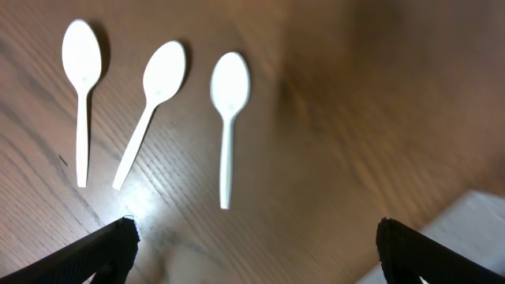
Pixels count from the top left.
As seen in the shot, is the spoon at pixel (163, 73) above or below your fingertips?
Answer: above
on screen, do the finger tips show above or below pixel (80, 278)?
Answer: above
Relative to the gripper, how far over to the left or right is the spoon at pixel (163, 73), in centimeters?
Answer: 9.4 left
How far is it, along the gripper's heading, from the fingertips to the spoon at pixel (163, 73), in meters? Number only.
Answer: 0.200
